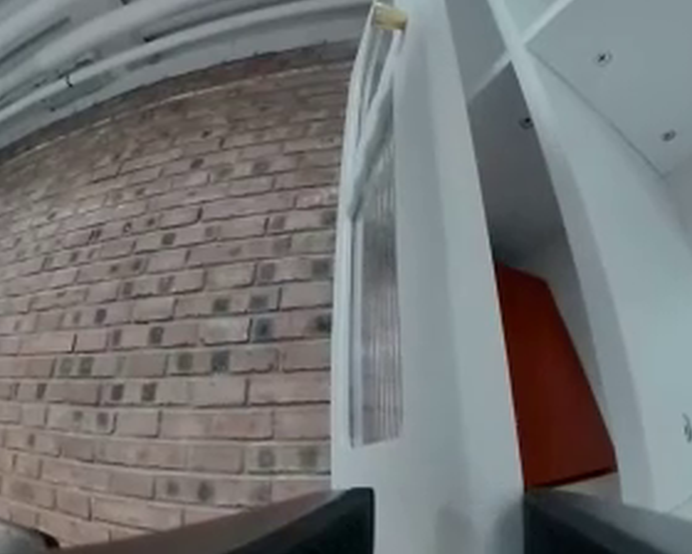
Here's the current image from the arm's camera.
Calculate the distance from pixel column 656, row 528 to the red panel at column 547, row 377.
Pixel column 656, row 528 and the red panel at column 547, row 377 are 31.7 centimetres apart.
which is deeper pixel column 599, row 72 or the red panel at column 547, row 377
Between the red panel at column 547, row 377 and pixel column 599, row 72, the one that lies farther from the camera is the red panel at column 547, row 377.
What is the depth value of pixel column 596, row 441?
Along the camera's viewing axis, pixel column 596, row 441 is 29.5 centimetres out.
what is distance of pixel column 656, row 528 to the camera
Pixel column 656, row 528 sits 4.7 centimetres from the camera.
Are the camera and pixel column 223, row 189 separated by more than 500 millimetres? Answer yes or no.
Yes.
